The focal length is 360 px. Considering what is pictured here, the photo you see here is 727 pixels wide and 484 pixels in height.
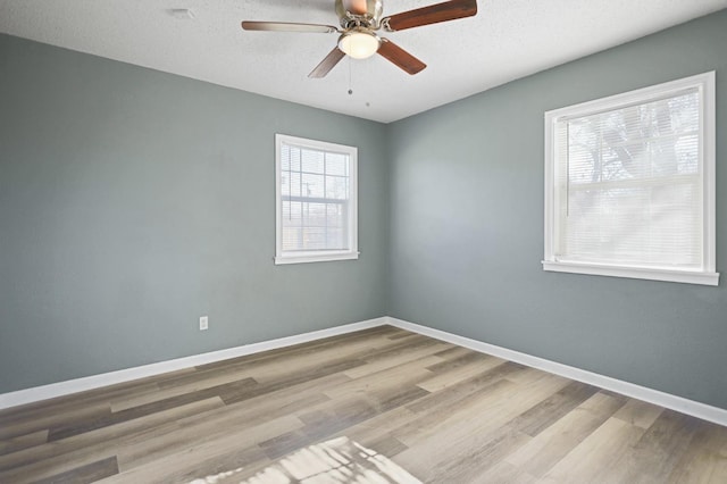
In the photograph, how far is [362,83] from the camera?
347 centimetres

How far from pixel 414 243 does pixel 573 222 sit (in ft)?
6.02

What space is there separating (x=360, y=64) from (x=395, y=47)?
1.00 meters

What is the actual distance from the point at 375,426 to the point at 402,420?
0.20 m

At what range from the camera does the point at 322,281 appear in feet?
14.0

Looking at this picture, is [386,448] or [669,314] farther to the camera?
[669,314]

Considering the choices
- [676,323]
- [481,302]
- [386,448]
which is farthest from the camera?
[481,302]

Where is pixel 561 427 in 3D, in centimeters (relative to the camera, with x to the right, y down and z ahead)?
(128, 120, 232)

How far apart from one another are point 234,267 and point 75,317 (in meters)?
1.29

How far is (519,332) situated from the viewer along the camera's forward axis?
3.44 meters

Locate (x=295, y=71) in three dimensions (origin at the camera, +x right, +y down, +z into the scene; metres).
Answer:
(-0.60, -1.51, 3.18)

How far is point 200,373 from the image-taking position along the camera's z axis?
321 cm

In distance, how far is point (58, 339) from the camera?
2766 mm

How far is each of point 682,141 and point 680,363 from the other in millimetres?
1537

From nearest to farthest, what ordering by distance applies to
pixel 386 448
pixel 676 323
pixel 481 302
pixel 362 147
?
1. pixel 386 448
2. pixel 676 323
3. pixel 481 302
4. pixel 362 147

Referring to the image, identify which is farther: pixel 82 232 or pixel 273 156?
pixel 273 156

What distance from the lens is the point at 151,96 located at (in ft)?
10.3

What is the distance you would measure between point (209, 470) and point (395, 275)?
3.22 metres

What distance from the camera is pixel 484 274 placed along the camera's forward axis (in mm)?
3727

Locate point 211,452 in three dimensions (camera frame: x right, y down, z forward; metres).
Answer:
(-0.87, 1.20, 2.06)

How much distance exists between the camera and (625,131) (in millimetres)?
2773

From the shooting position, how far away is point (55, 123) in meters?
2.75

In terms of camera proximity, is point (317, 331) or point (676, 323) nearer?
point (676, 323)
